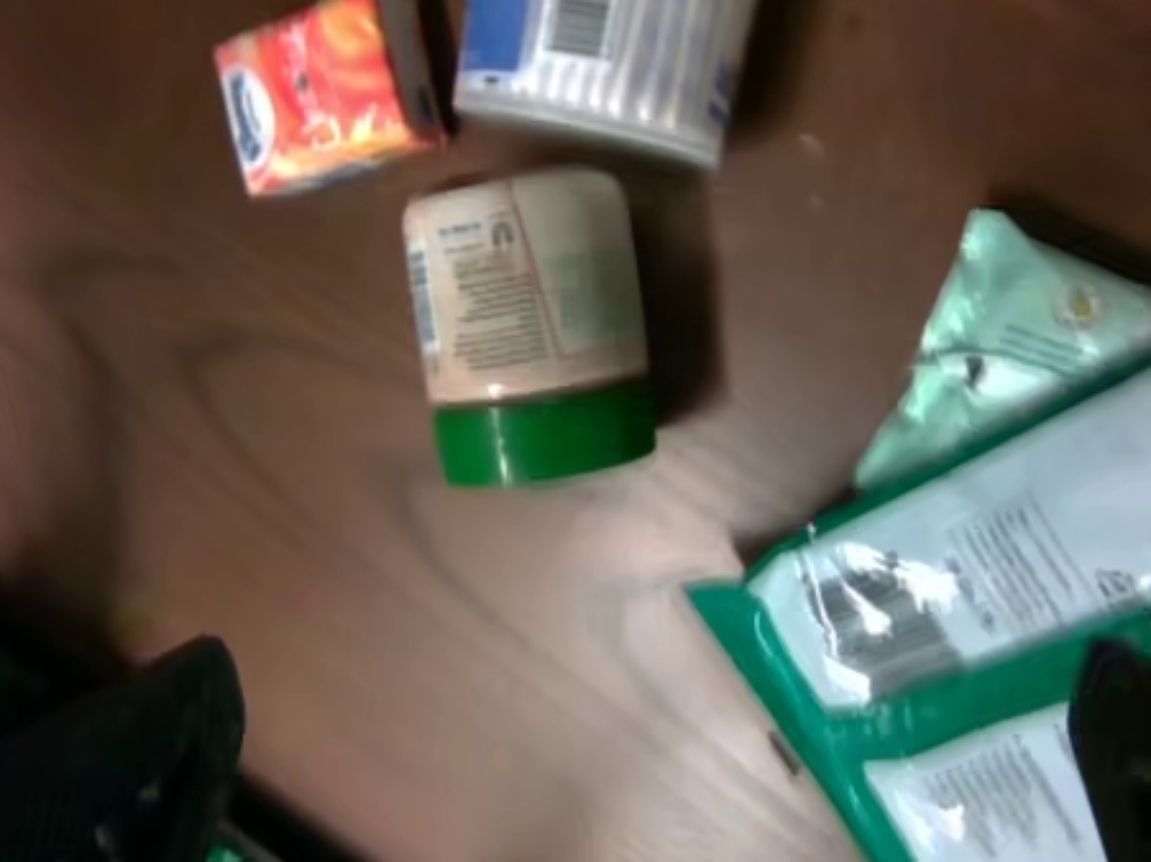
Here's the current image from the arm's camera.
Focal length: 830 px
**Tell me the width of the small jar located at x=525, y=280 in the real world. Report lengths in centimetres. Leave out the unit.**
6.2

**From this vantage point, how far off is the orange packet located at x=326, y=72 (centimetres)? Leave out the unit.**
26.9

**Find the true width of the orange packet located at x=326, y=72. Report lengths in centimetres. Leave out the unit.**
7.3

